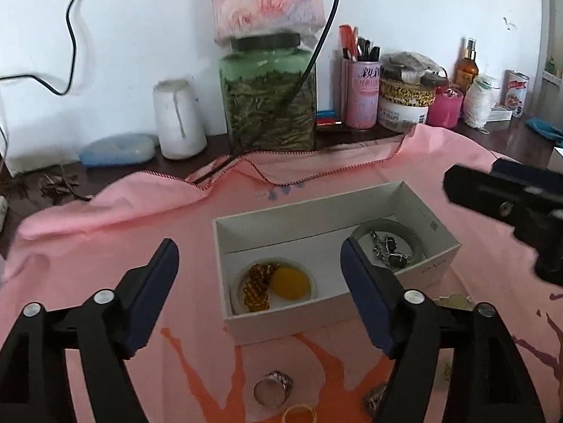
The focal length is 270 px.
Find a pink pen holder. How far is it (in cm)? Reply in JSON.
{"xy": [364, 91], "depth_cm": 40.2}
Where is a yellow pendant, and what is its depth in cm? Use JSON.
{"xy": [291, 282], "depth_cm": 20.2}
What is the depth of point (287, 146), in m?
0.34
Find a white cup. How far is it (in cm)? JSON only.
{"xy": [177, 118], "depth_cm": 37.5}
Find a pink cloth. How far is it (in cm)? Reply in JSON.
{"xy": [82, 238], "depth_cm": 26.5}
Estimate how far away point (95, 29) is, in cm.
33.7
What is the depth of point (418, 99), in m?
0.38
